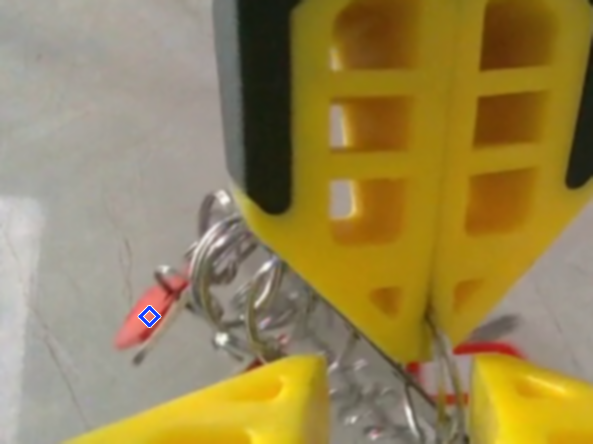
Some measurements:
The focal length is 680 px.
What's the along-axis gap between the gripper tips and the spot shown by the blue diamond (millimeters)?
130
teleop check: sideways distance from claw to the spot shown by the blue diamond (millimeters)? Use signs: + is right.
-93
